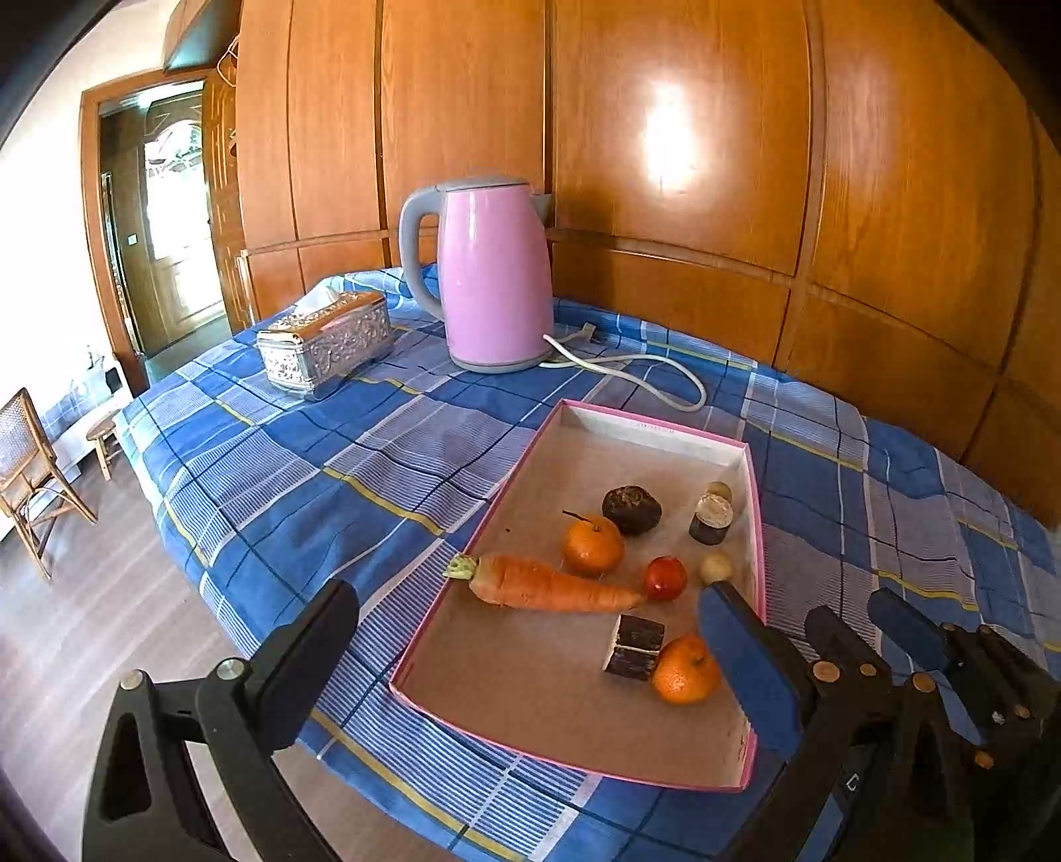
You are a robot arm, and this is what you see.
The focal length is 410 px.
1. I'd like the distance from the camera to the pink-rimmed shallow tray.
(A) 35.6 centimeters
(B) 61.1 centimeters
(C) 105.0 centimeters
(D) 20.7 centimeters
D
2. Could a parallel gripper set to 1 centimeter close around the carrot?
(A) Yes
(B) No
B
